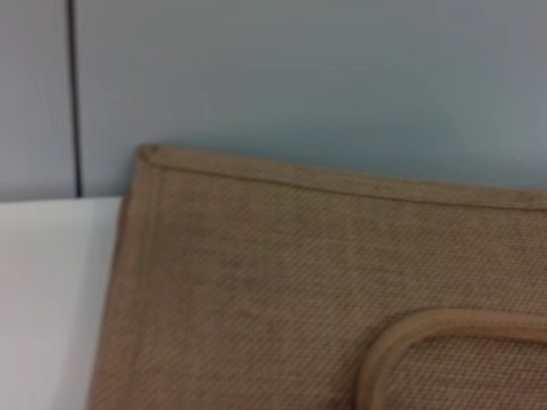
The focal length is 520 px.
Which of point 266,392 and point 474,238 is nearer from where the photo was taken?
point 266,392

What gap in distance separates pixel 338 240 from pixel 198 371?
0.386ft

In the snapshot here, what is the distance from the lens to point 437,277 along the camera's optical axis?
326 mm

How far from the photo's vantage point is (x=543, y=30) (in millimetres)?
300

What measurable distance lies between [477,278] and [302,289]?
11.5 centimetres

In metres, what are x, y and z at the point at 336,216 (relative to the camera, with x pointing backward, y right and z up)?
(-0.337, 0.044, -0.006)

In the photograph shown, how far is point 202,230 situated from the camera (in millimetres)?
313

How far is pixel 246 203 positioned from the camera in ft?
1.076

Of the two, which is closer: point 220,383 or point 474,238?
point 220,383

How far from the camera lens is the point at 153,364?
266 mm

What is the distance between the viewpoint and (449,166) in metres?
0.371

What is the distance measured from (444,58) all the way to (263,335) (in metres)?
0.191

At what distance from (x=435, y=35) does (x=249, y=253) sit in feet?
0.538

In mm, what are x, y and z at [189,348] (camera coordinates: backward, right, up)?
(-274, -41, -74)

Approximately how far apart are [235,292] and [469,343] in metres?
0.140

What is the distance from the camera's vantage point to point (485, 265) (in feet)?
1.111

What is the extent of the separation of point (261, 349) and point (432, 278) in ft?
0.392

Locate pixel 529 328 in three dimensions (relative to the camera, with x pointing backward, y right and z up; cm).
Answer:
(-31.4, 15.6, -7.2)

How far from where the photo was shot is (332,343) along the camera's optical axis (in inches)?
11.34

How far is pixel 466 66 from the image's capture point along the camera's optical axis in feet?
1.026
